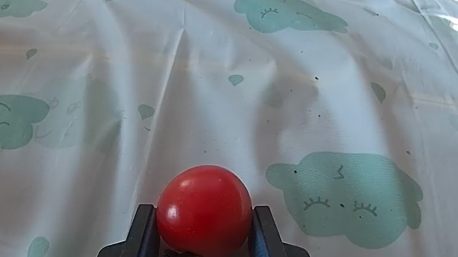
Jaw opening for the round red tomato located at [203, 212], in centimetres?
approx. 3.0 centimetres

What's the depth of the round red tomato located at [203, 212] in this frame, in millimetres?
approx. 104 millimetres

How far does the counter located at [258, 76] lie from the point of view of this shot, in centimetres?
approx. 17.6 centimetres

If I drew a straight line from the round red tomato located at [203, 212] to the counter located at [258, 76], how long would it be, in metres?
approx. 0.091 metres

